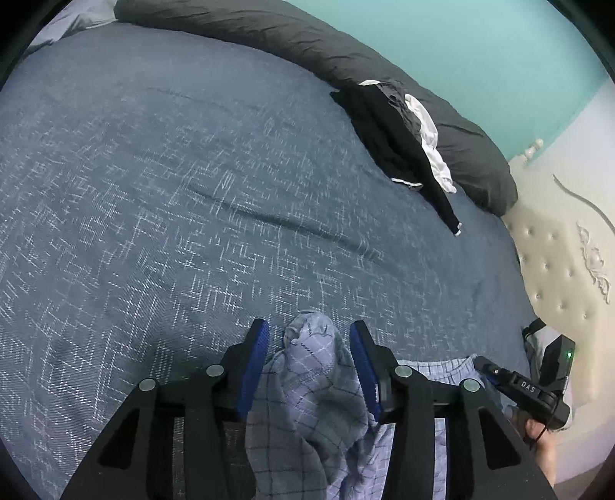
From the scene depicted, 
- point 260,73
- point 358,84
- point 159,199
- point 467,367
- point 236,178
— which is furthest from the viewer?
point 358,84

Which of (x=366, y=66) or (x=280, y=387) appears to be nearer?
(x=280, y=387)

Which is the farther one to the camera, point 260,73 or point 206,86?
point 260,73

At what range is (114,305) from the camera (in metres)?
0.097

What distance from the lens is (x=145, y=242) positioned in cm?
12.3

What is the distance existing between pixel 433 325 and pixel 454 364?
0.197ft

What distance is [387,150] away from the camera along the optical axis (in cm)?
42.1

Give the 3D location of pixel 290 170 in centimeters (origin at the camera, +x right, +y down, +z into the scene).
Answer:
(-1.9, -9.8, 23.9)

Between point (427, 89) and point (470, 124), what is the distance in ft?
0.771

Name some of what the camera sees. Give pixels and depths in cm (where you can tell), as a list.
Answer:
- dark blue bedspread (191, 215): 15.2 cm
- long dark grey rolled duvet (268, 34)
- cream tufted headboard (568, 269)
- light blue plaid shorts (311, 389)

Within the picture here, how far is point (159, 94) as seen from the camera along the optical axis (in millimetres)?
192

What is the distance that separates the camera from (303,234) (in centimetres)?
20.2

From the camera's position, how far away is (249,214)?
180 mm

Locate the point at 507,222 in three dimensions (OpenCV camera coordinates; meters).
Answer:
(1.008, -0.205, 0.872)

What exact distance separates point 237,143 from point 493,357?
0.521m

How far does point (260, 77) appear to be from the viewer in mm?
349

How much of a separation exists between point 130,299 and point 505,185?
1174 mm

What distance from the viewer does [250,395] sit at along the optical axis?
7.5 centimetres
